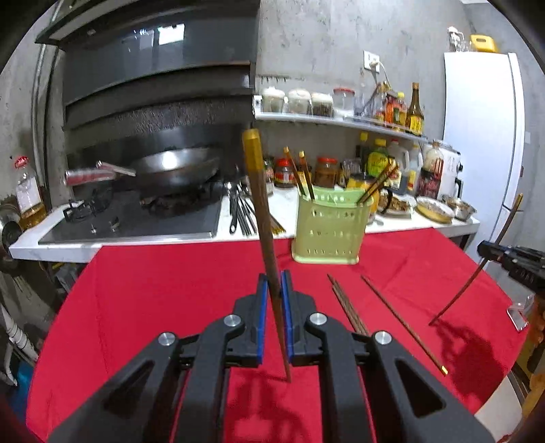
camera depth of the spot at pixel 234,334: 2.9 inches
range to the spot at pixel 313,148: 32.0 inches
which farther the spot at pixel 201,180 or the spot at pixel 311,338: the spot at pixel 201,180
the spot at pixel 353,115 camera range: 26.2 inches
depth excess of the spot at pixel 236,112 over the spot at pixel 399,292: 14.9 inches
distance the spot at pixel 234,334 to the spot at pixel 353,115: 32.3 inches
